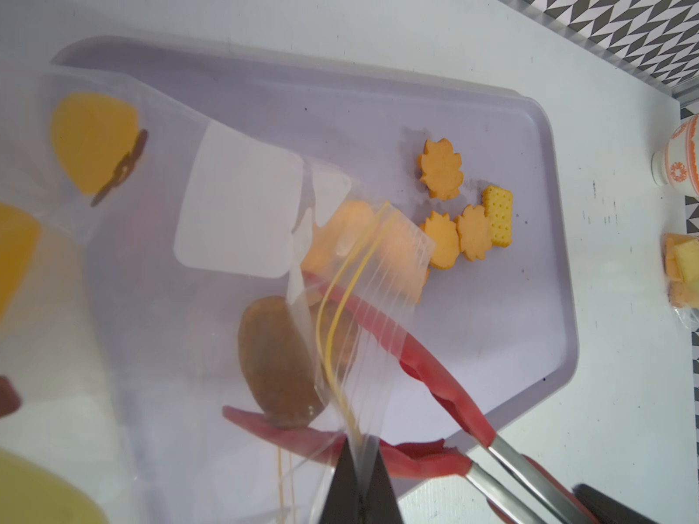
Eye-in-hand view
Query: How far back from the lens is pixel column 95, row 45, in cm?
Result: That's 13.8 centimetres.
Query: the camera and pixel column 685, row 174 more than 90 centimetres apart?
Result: no
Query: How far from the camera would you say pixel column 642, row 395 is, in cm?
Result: 41.3 centimetres from the camera.
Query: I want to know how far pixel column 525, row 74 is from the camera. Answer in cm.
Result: Depth: 31.8 centimetres.
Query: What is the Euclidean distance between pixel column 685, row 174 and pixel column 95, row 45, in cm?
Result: That's roughly 66.8 centimetres.
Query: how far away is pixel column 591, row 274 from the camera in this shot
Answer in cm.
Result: Somewhere near 37.0 centimetres.
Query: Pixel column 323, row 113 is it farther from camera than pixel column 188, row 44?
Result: yes
